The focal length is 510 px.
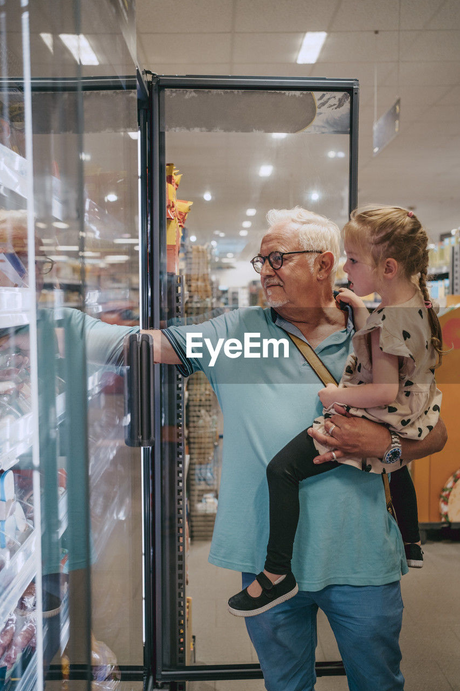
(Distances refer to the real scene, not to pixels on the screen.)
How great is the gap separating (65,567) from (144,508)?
0.98 meters

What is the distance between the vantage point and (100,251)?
1.06m

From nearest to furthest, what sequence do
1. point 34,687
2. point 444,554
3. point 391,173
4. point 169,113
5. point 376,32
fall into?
point 34,687, point 169,113, point 444,554, point 376,32, point 391,173

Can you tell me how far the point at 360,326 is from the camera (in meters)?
1.54

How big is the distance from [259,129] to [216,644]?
6.84 ft

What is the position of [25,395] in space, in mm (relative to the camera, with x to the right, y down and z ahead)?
(-319, 78, 789)

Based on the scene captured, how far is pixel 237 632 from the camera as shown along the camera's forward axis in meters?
2.25

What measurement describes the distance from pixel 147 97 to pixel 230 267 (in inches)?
24.5

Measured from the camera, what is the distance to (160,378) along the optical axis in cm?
181

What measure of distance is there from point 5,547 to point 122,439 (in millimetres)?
582

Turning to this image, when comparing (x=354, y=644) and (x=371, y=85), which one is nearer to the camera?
(x=354, y=644)

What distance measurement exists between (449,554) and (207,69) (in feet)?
12.8

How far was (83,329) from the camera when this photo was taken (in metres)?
0.86

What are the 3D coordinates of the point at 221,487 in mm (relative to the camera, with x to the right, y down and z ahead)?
(-25, 445, 1590)

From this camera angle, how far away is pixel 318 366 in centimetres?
153

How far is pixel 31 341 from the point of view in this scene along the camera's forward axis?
2.37 ft

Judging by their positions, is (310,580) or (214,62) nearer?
(310,580)

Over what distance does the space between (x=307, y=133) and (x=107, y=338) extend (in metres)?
1.09

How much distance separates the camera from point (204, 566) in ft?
8.52

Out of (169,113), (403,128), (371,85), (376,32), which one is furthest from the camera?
(403,128)

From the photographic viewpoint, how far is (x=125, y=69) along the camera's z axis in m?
1.30

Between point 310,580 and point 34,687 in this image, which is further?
point 310,580

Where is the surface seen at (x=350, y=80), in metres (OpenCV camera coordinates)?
(0.41, -0.91, 1.73)
